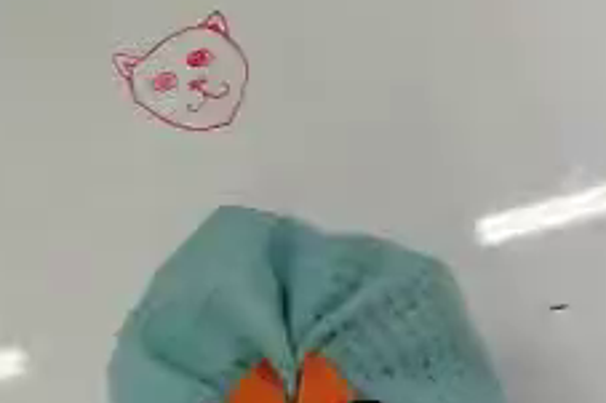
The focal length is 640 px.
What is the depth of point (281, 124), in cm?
36.9
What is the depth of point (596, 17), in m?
0.367
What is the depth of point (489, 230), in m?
0.325
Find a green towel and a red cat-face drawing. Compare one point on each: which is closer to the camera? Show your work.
Green towel: at (257, 289), depth: about 17.9 cm
Red cat-face drawing: at (188, 78), depth: about 39.2 cm
Compare the depths: 17.9 < 39.2
Closer: green towel
